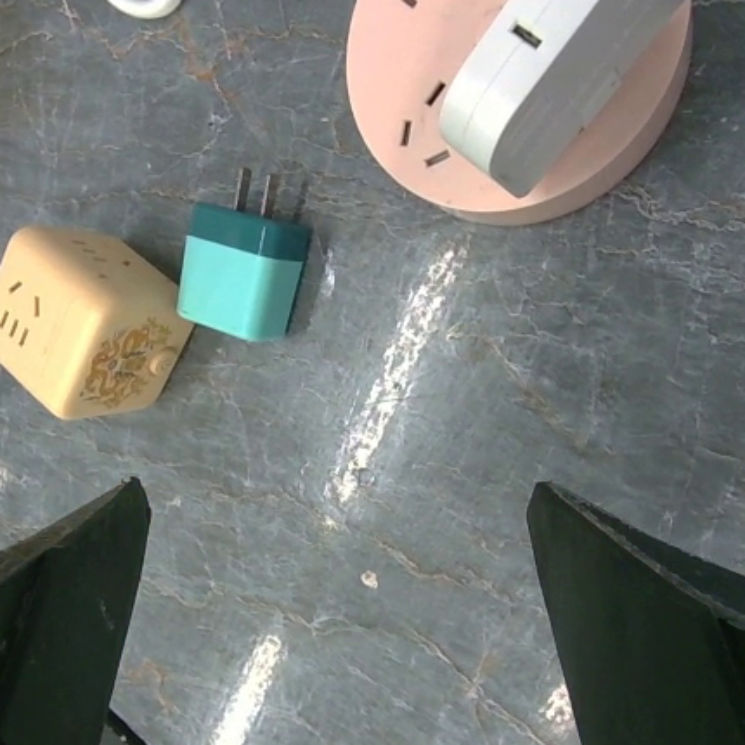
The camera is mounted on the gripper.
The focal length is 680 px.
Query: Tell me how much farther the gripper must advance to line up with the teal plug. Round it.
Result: About 5 in.
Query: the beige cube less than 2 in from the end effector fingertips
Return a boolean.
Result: false
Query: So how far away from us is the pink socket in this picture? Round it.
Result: Roughly 8 in from the viewpoint.
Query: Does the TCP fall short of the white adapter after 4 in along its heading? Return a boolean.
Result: false
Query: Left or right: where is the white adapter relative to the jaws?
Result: Right!
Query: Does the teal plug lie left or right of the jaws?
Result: Pretty sure it's left.
